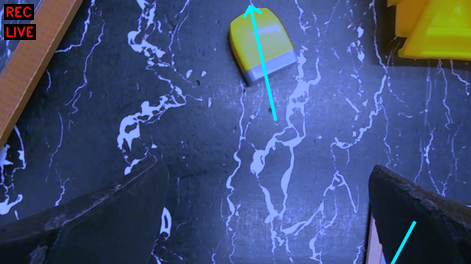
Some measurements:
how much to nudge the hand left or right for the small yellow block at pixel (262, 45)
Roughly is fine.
4 mm left

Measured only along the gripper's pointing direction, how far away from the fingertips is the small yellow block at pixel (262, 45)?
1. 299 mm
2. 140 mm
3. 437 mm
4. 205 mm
2

